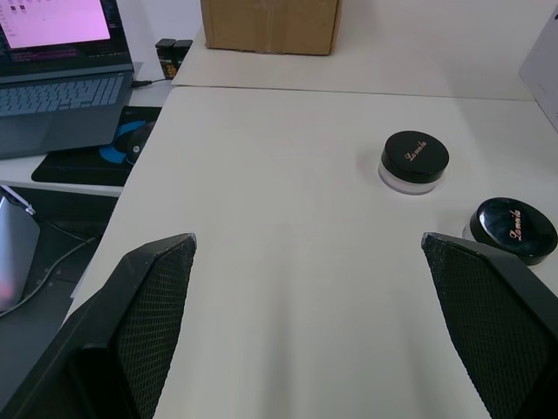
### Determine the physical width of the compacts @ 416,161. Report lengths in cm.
About 5.0 centimetres

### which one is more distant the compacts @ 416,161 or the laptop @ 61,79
The laptop

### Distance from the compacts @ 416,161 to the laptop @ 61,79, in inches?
About 28.2 inches

